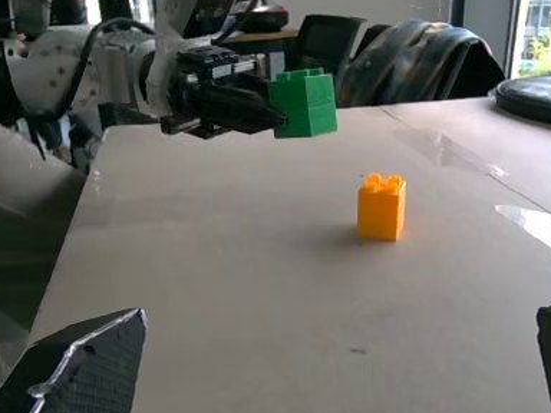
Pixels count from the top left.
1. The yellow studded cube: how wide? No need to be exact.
34 millimeters.
